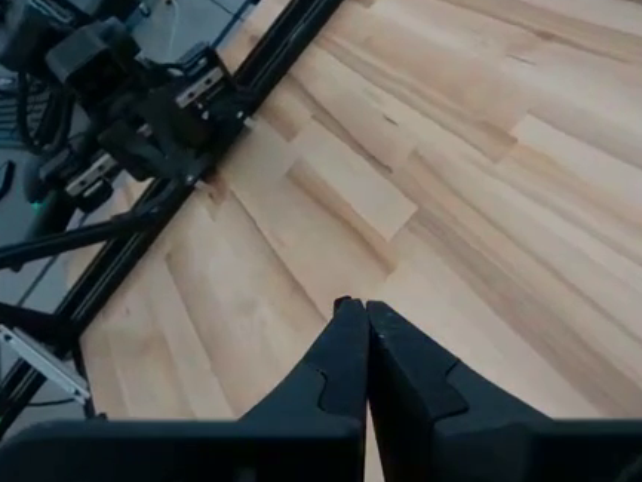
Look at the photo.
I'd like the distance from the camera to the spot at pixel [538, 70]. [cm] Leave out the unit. 41.3
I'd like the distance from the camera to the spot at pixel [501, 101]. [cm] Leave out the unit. 42.4
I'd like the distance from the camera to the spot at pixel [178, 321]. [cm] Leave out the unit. 58.9
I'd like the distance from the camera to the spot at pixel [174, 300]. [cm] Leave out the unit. 61.0
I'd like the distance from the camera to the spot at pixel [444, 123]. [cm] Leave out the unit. 45.3
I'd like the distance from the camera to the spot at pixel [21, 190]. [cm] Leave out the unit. 88.7
